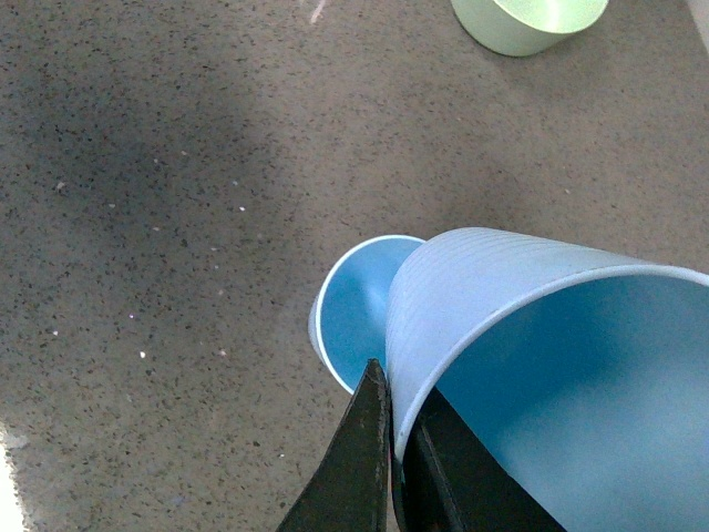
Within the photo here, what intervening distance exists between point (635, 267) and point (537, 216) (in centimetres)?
27.2

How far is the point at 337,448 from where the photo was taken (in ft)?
0.23

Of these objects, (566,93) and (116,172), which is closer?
(116,172)

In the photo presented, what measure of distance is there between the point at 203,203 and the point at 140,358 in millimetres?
92

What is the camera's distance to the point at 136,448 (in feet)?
0.74

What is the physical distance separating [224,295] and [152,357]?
5.0cm

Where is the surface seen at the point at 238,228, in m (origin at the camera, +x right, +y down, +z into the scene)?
(-0.068, -0.025, 0.259)

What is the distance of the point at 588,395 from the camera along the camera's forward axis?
0.433 feet

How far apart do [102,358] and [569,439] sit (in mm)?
218

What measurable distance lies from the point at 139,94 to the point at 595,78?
348 millimetres

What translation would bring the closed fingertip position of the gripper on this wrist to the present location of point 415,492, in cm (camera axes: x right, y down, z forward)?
(0.3, 1.7, -2.2)

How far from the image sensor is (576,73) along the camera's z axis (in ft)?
1.18

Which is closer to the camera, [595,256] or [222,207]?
[595,256]

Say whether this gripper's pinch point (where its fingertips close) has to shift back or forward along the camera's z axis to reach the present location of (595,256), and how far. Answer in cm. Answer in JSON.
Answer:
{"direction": "back", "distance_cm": 2.3}

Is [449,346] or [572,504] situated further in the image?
[572,504]

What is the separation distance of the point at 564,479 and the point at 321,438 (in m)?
0.15

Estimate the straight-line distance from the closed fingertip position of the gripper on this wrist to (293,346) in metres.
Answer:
0.16

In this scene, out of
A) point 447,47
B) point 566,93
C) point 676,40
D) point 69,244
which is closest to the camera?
point 69,244

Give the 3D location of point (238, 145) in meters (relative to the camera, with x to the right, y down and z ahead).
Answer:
(-0.070, -0.076, 0.267)

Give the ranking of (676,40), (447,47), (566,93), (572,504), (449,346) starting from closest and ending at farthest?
(449,346)
(572,504)
(447,47)
(566,93)
(676,40)

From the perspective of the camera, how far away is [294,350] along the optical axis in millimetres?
256

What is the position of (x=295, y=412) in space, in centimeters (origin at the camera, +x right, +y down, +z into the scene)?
(-3.4, 8.1, 25.1)

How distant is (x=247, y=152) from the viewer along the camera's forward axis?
268 mm

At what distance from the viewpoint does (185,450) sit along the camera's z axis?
0.23m

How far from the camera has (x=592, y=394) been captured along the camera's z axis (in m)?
0.13

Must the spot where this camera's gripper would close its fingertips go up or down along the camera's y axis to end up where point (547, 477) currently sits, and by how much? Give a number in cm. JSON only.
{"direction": "down", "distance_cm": 3.7}

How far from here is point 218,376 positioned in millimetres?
242
